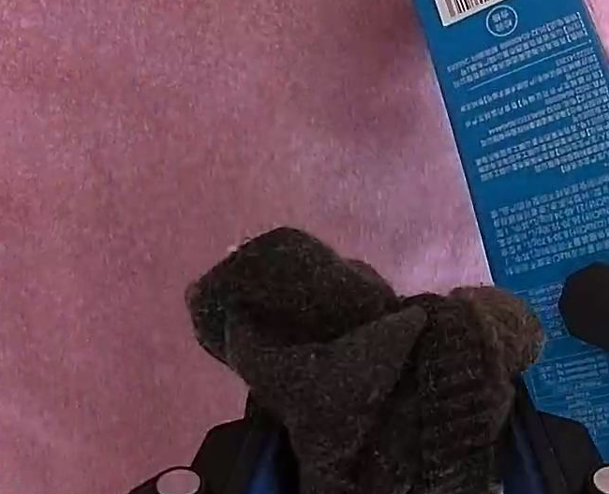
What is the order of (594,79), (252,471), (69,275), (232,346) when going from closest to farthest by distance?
(252,471) → (232,346) → (594,79) → (69,275)

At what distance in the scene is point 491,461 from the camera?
0.09 metres

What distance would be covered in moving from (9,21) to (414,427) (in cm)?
15.8

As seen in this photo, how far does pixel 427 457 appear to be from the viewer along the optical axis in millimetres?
90

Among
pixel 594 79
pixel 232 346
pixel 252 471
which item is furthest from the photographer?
pixel 594 79

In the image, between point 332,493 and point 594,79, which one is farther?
point 594,79

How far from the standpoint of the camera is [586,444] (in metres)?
0.08

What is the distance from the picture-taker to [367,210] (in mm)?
196

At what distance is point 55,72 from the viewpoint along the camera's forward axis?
15.8 cm

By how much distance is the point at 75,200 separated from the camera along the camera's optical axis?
0.549 feet

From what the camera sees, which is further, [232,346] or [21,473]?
[21,473]

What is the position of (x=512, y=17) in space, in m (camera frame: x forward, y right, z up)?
(0.148, 0.058, 0.066)

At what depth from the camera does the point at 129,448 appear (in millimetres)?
185

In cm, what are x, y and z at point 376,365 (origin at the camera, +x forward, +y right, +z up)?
(9.4, 1.2, -2.0)

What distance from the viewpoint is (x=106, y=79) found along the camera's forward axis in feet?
0.54

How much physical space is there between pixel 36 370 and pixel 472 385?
0.14 metres

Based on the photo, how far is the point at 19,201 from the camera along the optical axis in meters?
0.16

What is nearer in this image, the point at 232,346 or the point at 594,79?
the point at 232,346

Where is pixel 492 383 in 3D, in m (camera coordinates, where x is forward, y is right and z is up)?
(0.090, 0.031, -0.023)

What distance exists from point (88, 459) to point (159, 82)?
0.418 feet

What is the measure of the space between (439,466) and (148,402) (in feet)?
0.40

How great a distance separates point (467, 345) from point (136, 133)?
0.396 feet

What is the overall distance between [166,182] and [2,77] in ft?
0.21
